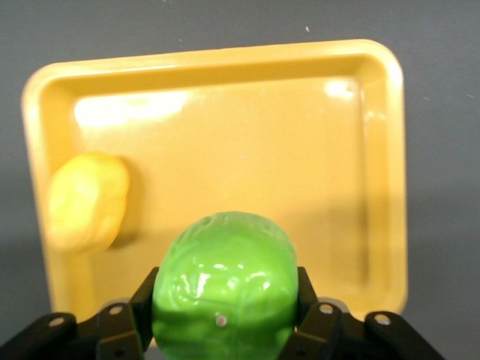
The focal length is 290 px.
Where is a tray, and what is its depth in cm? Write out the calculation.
Location: (282, 133)
Endpoints: (34, 186), (404, 177)
Size in the image = sqrt((404 - 34)^2 + (186 - 177)^2) = 370 px
Real size: about 33.3 cm
Depth = focal length * real size / size in the image = 290 * 33.3 / 370 = 26.1 cm
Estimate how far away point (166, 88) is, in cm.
27.4
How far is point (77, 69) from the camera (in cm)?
25.0
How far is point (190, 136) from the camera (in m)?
0.28
